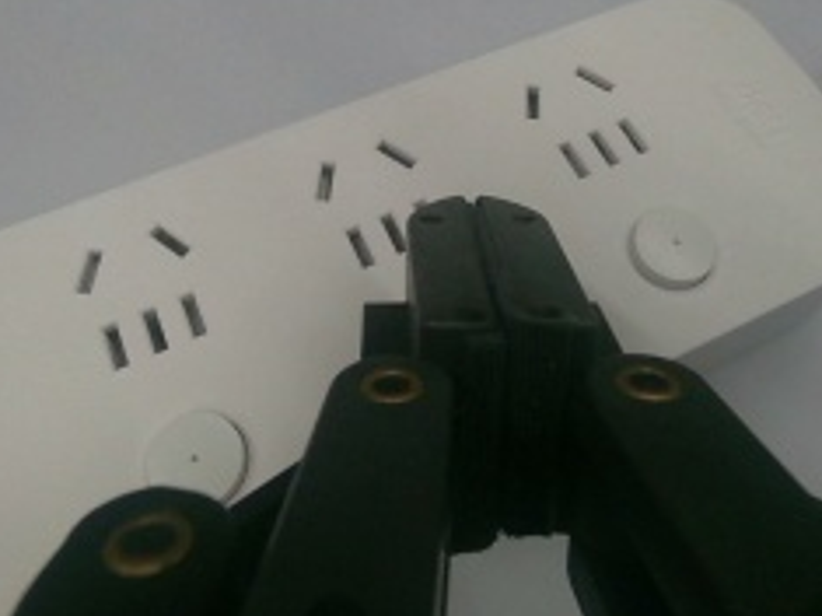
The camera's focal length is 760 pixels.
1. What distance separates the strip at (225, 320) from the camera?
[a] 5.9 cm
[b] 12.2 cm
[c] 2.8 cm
b
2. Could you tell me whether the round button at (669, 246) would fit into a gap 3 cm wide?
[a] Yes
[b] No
a
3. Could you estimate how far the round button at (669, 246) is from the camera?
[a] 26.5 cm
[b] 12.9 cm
b
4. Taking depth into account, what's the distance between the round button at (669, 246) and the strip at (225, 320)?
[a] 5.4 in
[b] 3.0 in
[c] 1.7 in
b
